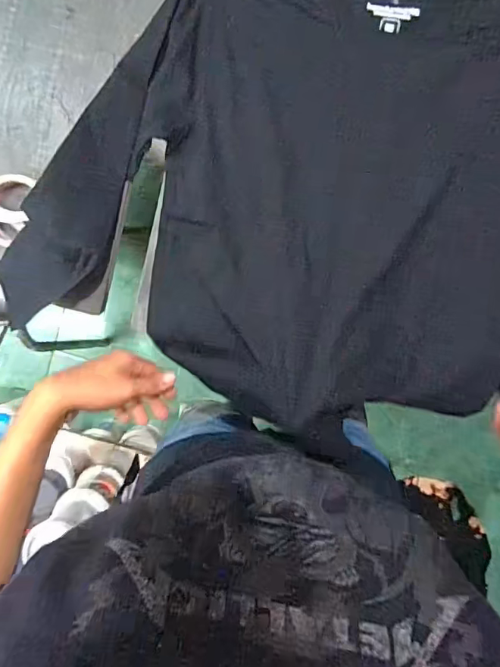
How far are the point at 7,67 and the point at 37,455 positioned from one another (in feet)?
1.610

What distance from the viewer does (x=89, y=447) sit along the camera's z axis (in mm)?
1306

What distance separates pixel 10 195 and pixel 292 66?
1.317ft

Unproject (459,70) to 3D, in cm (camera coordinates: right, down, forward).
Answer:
(25.2, -31.8, 52.8)

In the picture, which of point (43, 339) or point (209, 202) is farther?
point (43, 339)

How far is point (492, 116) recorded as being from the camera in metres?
0.538

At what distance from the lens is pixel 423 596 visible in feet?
1.006

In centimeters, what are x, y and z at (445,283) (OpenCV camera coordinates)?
(24.6, -6.8, 58.8)

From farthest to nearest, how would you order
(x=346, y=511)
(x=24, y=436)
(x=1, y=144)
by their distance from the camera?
1. (x=1, y=144)
2. (x=24, y=436)
3. (x=346, y=511)

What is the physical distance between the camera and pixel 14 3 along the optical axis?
555 mm

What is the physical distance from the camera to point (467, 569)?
1617 millimetres

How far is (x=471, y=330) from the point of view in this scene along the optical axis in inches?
23.36

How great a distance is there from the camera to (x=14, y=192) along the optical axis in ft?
1.987

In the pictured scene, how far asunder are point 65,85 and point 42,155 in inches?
3.83

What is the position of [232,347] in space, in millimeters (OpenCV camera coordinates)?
(-22, 12, 587)

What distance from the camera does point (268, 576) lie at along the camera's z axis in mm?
303

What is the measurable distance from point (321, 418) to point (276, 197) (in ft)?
0.878

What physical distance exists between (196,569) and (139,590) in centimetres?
3.6

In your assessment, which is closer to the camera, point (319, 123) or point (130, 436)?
point (319, 123)

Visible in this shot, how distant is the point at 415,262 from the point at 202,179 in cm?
28.5

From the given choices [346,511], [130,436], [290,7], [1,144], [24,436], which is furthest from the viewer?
[130,436]

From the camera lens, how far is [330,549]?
0.344 meters

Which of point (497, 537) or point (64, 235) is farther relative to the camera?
point (497, 537)
